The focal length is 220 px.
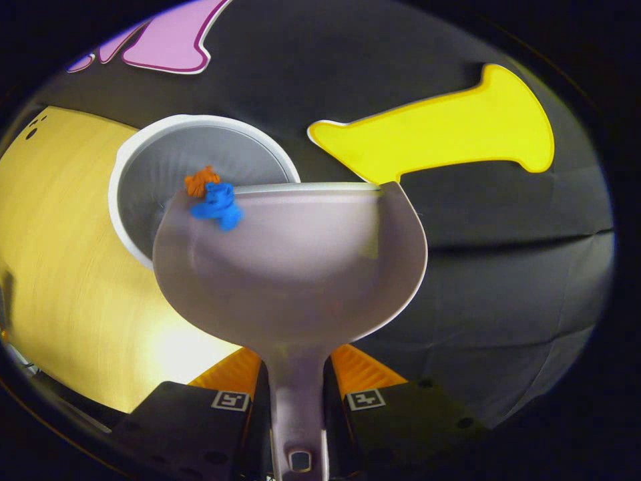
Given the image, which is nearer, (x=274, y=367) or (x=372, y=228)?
(x=274, y=367)

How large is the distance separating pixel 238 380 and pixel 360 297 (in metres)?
0.113

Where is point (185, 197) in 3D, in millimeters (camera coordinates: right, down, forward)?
(-118, -45, 159)

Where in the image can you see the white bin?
[180,167]

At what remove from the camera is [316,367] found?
0.097 m

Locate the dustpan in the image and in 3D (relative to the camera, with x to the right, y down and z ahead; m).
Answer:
(294, 267), at (-0.021, 0.025, 0.170)

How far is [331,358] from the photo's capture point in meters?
0.105

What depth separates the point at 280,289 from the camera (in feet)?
0.531

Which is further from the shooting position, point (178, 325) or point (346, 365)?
point (178, 325)

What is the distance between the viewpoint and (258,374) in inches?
3.37

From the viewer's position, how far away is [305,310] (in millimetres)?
154

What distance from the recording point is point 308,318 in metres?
0.149

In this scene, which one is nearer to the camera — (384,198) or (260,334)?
(260,334)

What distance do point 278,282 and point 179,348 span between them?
0.323 meters

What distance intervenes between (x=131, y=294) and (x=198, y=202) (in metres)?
0.285

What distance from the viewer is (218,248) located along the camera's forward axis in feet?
0.535

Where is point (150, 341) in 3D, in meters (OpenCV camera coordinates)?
(-0.307, 0.213, 0.257)

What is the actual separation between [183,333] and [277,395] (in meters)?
0.342

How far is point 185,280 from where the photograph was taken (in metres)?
0.135
